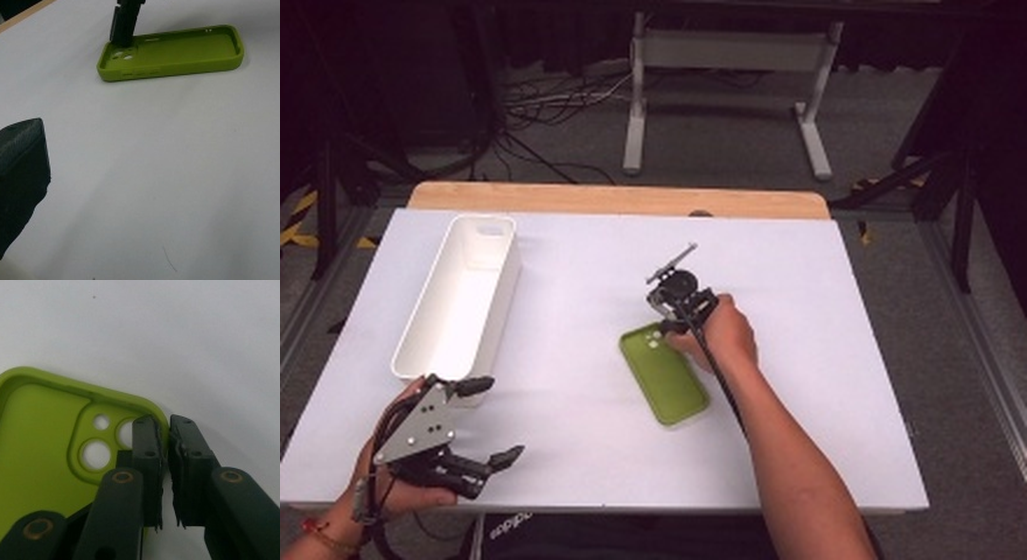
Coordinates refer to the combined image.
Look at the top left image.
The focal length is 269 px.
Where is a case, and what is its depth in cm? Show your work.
Position in the image: (184, 51)
Edge pixels: (99, 60), (243, 45)
Size in pixels = √((243 - 99)² + (60 - 45)²) = 145 px
Physical size ≈ 15.5 cm
Depth = focal length · physical size / size in pixels = 269 · 15.5 / 145 = 28.8 cm
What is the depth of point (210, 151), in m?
0.204
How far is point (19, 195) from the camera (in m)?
0.076
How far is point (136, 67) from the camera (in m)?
0.280
